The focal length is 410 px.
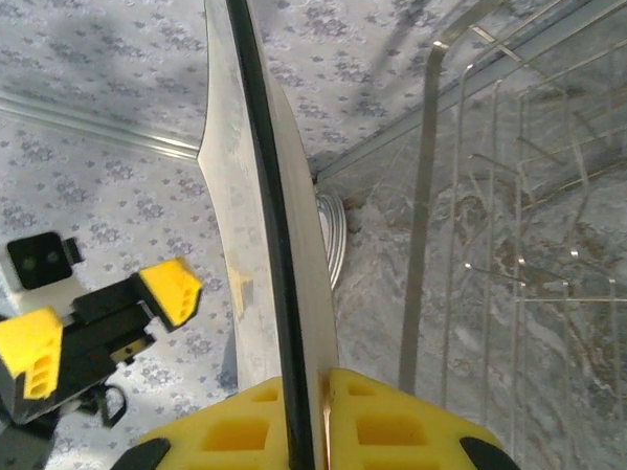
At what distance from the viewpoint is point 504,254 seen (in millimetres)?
356

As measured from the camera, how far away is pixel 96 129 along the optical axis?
708mm

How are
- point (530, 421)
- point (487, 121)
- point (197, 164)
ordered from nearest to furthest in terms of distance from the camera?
point (530, 421) < point (487, 121) < point (197, 164)

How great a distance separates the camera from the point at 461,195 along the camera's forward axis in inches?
16.55

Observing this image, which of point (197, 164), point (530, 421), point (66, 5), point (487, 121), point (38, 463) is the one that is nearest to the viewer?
point (530, 421)

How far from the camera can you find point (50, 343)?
0.238m

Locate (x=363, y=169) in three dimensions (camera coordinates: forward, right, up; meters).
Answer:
(0.631, 0.077, 0.101)

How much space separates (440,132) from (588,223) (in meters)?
0.216

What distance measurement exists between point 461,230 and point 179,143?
55.2cm

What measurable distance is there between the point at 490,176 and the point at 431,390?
0.709 feet

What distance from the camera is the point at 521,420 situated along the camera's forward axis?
0.309 meters

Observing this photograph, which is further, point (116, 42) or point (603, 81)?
point (116, 42)

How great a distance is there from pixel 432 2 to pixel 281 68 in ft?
0.648

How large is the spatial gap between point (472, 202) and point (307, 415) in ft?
1.244

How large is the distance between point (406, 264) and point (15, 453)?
16.17 inches

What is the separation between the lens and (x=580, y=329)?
0.930 ft

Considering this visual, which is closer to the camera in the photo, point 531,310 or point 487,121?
point 531,310

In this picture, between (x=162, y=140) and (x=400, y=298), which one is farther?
(x=162, y=140)

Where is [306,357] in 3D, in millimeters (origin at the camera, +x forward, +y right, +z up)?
(65, -1, -19)

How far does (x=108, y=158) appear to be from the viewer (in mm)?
725

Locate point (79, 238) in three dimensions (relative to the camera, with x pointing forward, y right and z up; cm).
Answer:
(69.1, -40.1, -0.5)

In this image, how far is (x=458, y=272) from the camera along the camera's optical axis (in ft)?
1.321

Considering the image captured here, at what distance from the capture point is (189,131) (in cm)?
72.0
